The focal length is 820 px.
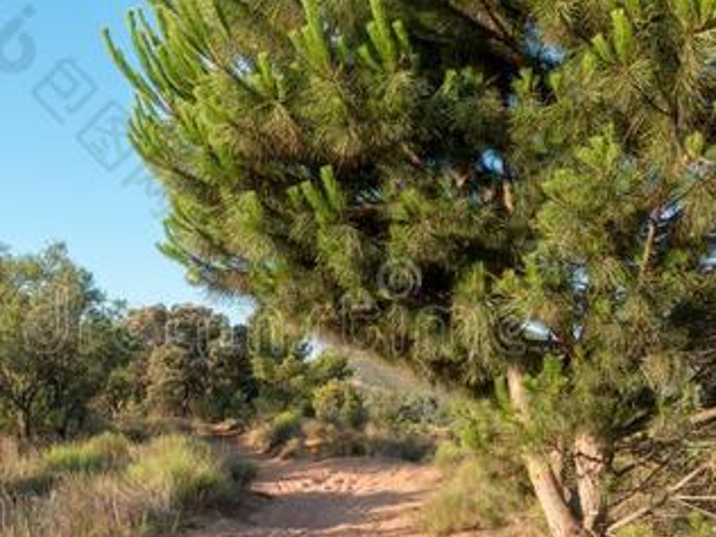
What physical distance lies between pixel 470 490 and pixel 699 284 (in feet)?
16.8

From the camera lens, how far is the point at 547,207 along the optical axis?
15.0ft

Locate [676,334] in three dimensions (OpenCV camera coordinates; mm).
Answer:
(1845, 390, 4906)

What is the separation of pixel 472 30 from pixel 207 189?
2.12 meters

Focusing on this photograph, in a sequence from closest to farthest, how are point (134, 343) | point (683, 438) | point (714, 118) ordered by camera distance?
point (714, 118)
point (683, 438)
point (134, 343)

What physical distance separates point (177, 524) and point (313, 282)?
5550 millimetres

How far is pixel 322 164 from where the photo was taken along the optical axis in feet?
17.9

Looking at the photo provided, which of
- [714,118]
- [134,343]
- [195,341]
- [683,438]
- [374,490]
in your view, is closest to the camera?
[714,118]

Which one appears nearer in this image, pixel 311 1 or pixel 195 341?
pixel 311 1

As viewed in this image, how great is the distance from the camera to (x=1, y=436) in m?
19.2

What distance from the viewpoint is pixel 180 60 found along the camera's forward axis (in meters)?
5.48

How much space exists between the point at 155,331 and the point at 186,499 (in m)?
31.2

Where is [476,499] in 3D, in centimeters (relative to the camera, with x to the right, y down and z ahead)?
(130, 255, 898)

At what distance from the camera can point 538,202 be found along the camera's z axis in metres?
5.15

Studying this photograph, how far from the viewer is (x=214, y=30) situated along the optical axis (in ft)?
17.8

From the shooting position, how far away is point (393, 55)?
4.85 m

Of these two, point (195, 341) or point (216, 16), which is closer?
point (216, 16)

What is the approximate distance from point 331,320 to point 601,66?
2.39 m

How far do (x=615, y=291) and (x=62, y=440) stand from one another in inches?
726

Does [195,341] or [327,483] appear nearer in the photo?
[327,483]

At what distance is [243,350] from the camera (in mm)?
34726

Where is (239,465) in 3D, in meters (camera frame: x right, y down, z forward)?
(-2.39, 3.96, 16.04)

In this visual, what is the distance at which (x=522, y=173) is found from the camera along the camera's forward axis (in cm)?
549
